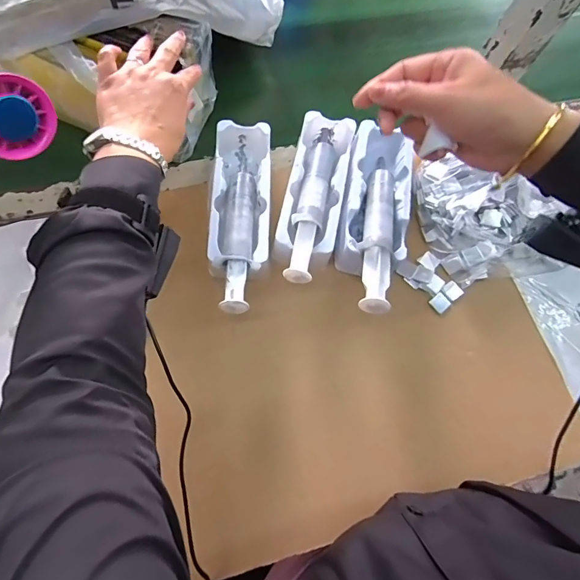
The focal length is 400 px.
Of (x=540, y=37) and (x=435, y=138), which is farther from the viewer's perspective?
(x=540, y=37)

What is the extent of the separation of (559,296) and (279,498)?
40.2 centimetres

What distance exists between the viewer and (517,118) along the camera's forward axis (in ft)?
0.906

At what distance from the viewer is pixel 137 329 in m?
0.287

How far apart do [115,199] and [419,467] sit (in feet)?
1.261

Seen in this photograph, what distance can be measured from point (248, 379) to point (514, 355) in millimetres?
302

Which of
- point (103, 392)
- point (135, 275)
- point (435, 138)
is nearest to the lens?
point (103, 392)

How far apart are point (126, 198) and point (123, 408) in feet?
0.532

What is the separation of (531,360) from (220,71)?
586 millimetres

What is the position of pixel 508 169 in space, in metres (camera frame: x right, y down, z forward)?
(0.169, -0.094, 0.314)

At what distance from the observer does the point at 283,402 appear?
0.454 m

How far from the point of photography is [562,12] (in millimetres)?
368

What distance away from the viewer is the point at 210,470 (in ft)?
1.391

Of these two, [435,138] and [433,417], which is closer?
[435,138]

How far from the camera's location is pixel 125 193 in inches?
12.21

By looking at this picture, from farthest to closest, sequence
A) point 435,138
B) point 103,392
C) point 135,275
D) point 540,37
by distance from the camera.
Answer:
point 540,37 → point 435,138 → point 135,275 → point 103,392

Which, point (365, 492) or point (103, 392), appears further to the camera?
point (365, 492)

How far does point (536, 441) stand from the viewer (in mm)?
450

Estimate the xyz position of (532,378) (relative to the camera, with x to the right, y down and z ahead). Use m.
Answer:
(0.267, 0.095, 0.473)

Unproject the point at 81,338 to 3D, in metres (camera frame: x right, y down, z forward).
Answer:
(-0.125, 0.028, 0.239)

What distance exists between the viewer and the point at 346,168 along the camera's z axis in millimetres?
467

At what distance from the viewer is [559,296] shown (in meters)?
0.509

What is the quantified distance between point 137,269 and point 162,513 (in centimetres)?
15.7
